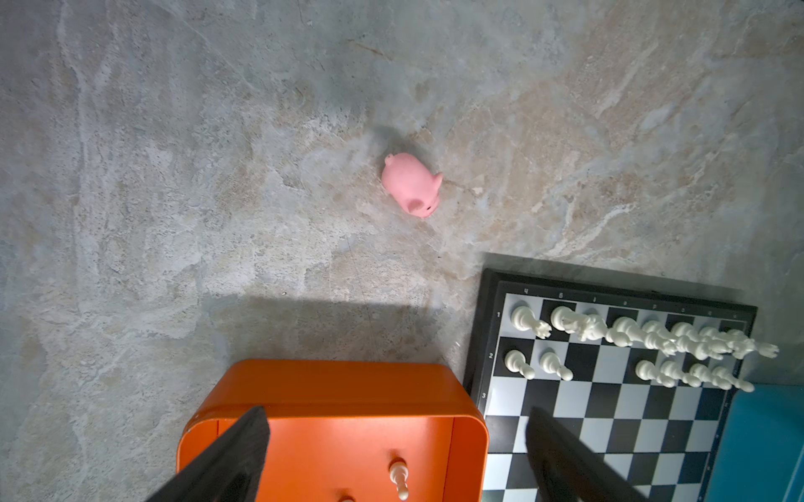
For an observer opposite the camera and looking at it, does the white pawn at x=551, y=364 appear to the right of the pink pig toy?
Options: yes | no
no

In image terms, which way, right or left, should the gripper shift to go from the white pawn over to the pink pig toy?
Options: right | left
left

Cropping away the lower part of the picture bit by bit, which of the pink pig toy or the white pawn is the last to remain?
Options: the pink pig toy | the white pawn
the pink pig toy

